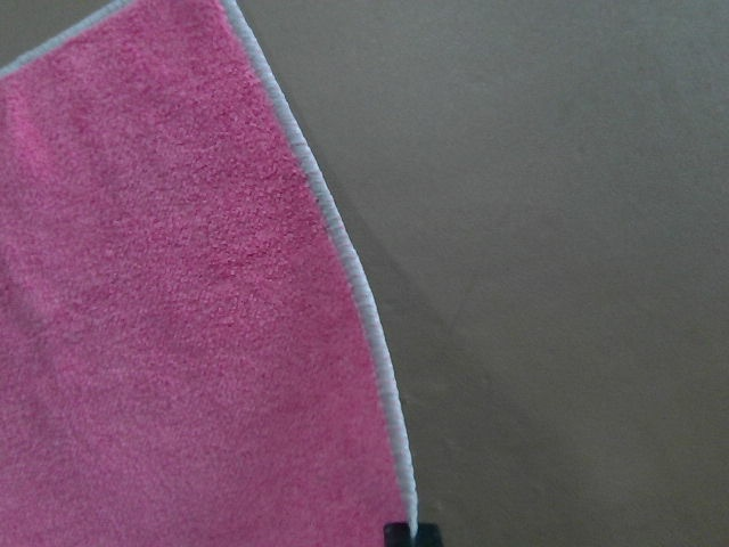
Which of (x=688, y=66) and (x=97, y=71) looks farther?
(x=97, y=71)

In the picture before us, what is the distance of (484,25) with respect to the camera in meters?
0.198

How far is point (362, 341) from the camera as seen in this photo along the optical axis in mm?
197

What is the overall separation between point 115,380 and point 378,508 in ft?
0.376

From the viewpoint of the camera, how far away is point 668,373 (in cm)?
18.5

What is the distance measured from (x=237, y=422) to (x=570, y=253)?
140mm

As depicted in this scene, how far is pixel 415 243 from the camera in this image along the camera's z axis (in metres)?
0.198

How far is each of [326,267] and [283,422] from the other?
0.200 ft

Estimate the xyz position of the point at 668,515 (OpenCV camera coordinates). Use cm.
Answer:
(10.5, 8.5, 18.3)

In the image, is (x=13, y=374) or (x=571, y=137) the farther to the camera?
(x=13, y=374)

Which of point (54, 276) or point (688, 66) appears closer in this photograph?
point (688, 66)

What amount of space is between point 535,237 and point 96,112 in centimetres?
18.2

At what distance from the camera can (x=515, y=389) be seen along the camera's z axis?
192 mm

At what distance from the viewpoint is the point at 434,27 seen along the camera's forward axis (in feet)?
0.658

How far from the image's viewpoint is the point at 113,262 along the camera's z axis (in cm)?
21.2

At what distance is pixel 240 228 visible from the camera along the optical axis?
0.205m

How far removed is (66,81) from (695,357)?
0.872ft

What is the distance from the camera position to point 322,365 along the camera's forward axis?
0.198 meters

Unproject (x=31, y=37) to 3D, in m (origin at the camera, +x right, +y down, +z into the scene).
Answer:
(-0.142, -0.100, 0.223)

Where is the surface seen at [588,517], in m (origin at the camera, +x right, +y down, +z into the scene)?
(0.079, 0.087, 0.187)

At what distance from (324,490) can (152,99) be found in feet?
0.551
